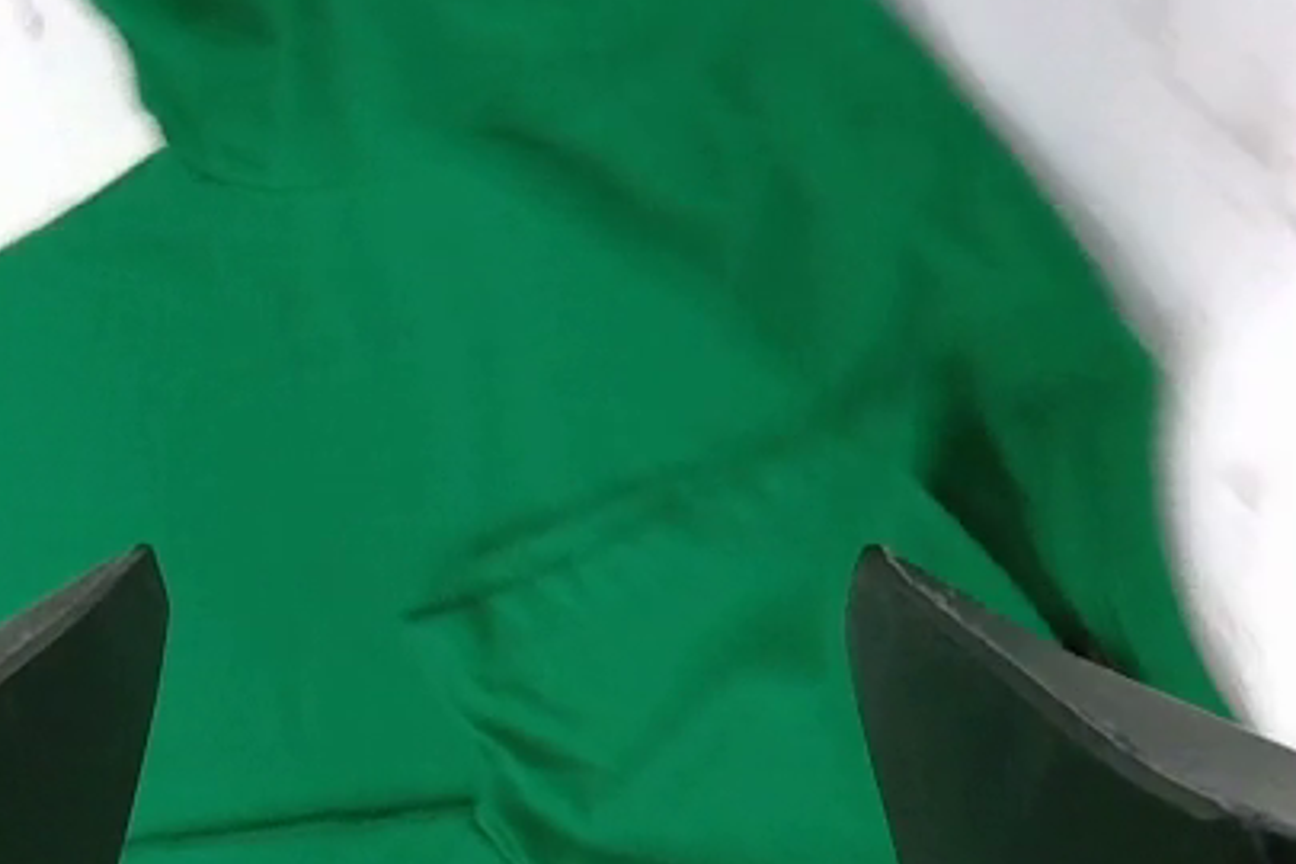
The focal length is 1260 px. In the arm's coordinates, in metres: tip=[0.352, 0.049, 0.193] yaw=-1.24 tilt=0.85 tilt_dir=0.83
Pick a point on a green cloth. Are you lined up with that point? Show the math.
Green cloth: at (571, 280)
Where the gripper would land if it went straight down: (851, 405)
Gap right in the picture ≈ -0.074 m
Gap up in the picture ≈ 0.028 m
Picture right, in the arm's axes = (cos(yaw), sin(yaw)) = (cos(-1.24), sin(-1.24)) = (0.325, -0.946)
Picture up, in the arm's axes = (-sin(yaw), cos(yaw)) = (0.946, 0.325)
Move = gap right × picture right + gap up × picture up = -0.074 × (0.325, -0.946) + 0.028 × (0.946, 0.325) = (0.002, 0.079) m
New position = tip + move = (0.352, 0.049) + (0.002, 0.079) = (0.354, 0.128) m
Length of the move = √(0.002² + 0.079²) = 0.079 m
Lined up (within 0.02 m)? 0.079 ≥ 0.02, so no
